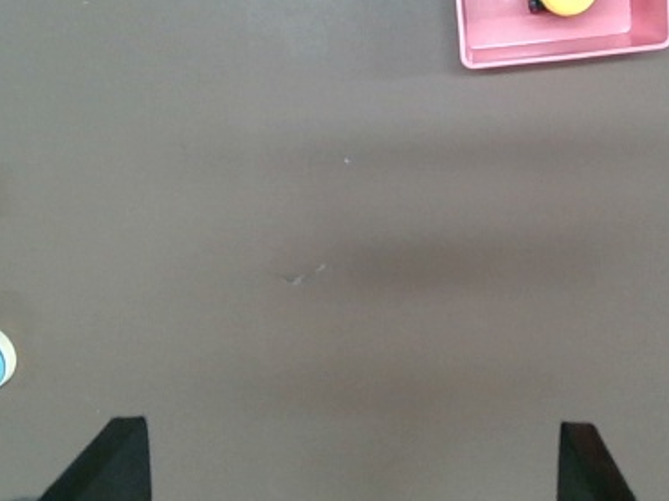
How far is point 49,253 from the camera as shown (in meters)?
0.619

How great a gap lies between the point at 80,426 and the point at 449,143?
1.373 ft

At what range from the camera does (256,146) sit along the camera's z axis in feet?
1.863

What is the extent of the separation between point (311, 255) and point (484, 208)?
0.488 feet

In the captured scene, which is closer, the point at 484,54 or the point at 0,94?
the point at 484,54

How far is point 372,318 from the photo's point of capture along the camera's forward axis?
60.1 centimetres

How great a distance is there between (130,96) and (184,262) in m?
0.143

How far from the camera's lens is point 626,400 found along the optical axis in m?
0.596

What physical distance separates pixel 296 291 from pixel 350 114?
0.516 ft

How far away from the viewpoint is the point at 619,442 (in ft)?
1.999

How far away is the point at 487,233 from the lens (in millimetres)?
566

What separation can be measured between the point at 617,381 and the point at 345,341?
238 mm

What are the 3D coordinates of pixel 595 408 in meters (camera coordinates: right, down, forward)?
(0.229, 0.138, 0.602)

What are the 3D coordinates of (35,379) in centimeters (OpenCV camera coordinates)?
(-26.3, 11.2, 65.9)

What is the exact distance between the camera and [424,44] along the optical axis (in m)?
0.526

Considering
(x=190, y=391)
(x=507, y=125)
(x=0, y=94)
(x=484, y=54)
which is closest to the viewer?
(x=484, y=54)

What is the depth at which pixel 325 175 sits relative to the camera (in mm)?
568

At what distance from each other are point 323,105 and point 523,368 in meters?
0.281

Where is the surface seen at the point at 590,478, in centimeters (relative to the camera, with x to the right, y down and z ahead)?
(4.5, 4.0, 12.3)

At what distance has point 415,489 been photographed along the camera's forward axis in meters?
0.648

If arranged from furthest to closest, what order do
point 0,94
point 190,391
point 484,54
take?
point 190,391
point 0,94
point 484,54

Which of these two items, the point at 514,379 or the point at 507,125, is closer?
the point at 507,125

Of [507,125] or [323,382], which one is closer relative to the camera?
[507,125]
